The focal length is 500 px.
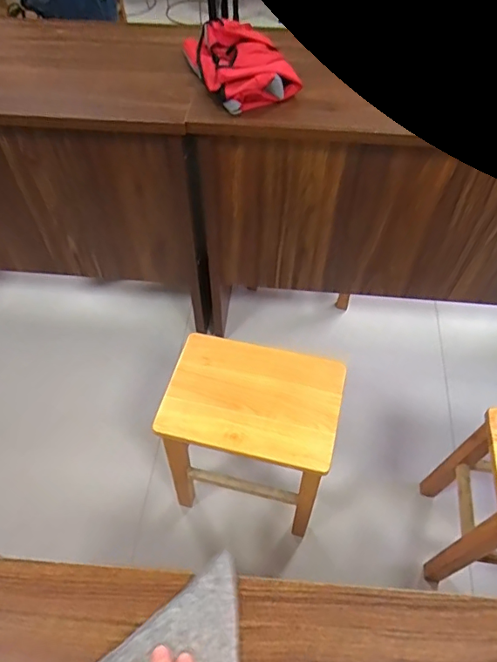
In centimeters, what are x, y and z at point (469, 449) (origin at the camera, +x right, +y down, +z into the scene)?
(43.7, 23.5, 98.9)

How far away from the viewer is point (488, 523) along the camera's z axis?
2.857 feet

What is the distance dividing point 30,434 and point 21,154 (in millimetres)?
1272

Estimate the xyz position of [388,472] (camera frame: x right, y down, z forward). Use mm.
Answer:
(343, 348, 1229)

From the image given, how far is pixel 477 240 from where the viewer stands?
113.4 cm

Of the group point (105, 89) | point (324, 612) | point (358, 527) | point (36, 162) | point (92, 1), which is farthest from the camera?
point (92, 1)

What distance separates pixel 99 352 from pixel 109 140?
3.122 feet

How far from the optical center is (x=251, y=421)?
2.923 feet

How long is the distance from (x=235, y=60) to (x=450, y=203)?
0.523 m

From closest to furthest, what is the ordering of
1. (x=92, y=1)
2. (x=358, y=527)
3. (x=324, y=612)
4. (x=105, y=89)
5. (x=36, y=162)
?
(x=324, y=612) → (x=105, y=89) → (x=36, y=162) → (x=358, y=527) → (x=92, y=1)

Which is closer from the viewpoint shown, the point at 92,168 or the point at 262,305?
the point at 92,168

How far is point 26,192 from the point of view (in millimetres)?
1134

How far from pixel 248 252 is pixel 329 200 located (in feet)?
0.798

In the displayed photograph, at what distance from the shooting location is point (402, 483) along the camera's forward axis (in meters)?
1.236

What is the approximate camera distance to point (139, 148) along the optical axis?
973 mm

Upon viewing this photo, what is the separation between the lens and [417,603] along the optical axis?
47.4cm

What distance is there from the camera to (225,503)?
1.245 m

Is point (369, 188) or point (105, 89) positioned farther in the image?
point (369, 188)

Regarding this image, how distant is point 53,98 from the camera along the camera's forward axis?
959 millimetres

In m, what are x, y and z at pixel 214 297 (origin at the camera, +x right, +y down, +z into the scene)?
(-0.093, -0.090, 1.346)

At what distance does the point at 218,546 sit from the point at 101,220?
83.9 centimetres

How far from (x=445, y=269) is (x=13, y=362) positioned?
4.951 feet

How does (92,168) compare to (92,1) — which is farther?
(92,1)
